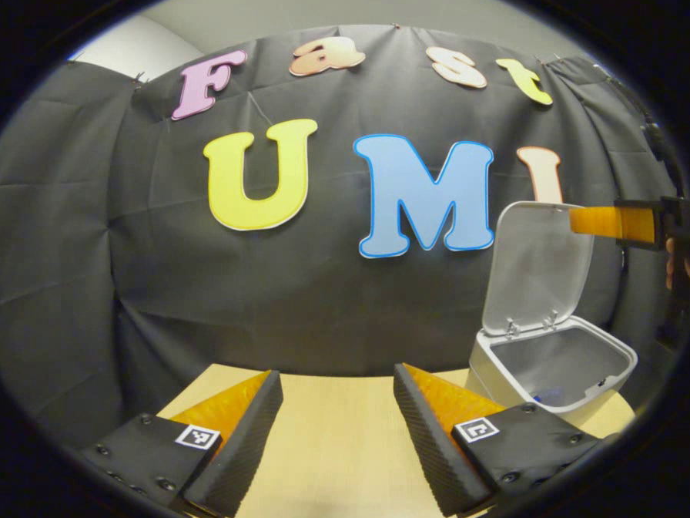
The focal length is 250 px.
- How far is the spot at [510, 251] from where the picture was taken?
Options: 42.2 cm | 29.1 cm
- 29.1 cm
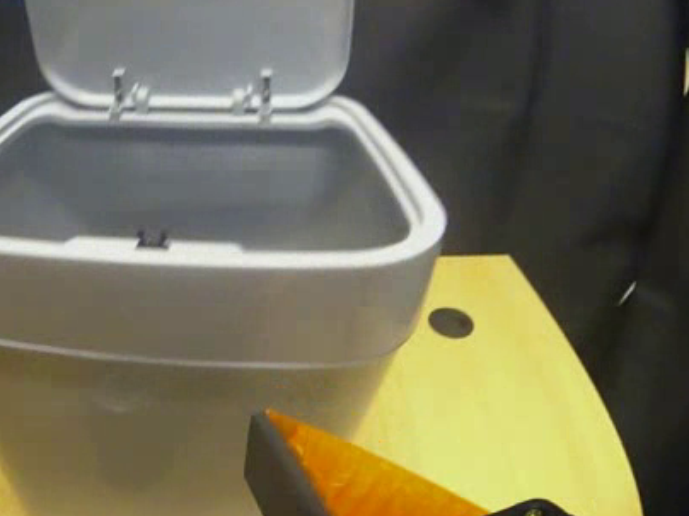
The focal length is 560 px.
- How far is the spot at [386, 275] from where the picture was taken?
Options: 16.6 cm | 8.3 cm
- 16.6 cm
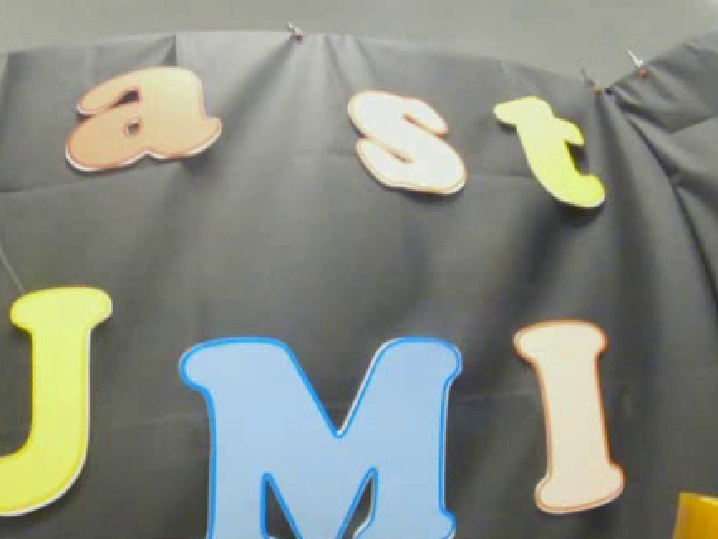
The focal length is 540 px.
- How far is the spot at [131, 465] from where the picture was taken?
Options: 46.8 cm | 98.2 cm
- 46.8 cm
